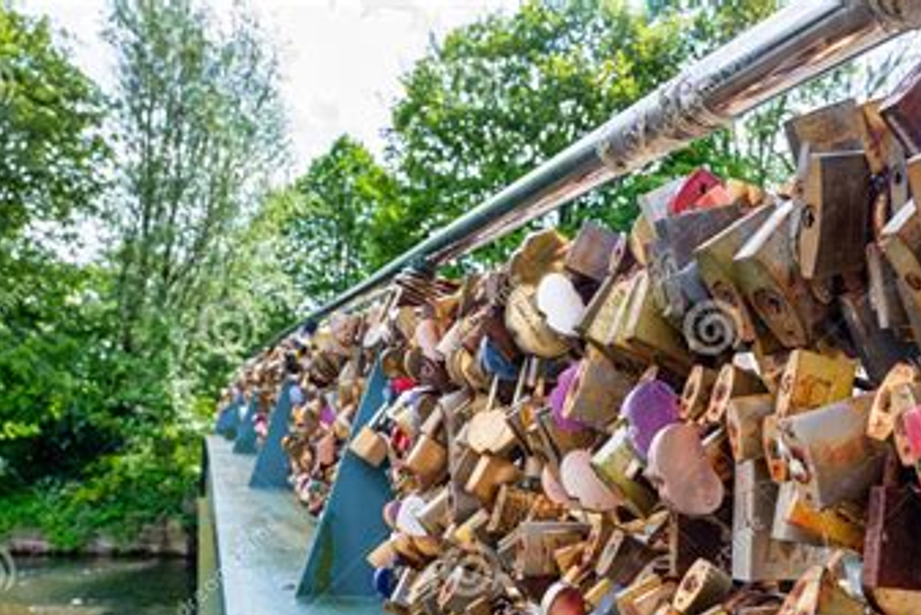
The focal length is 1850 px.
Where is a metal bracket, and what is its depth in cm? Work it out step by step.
Location: (351, 517)
Endpoints: (332, 594), (381, 373)
Span in pixels = √((381 - 332)² + (594 - 373)²) = 226 px
True span ≈ 60.0 cm
Distance = focal length · true span / span in pixels = 1850 · 60.0 / 226 = 491.2 cm
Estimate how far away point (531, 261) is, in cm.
374.0
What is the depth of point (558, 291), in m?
3.457
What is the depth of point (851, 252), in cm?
236.1
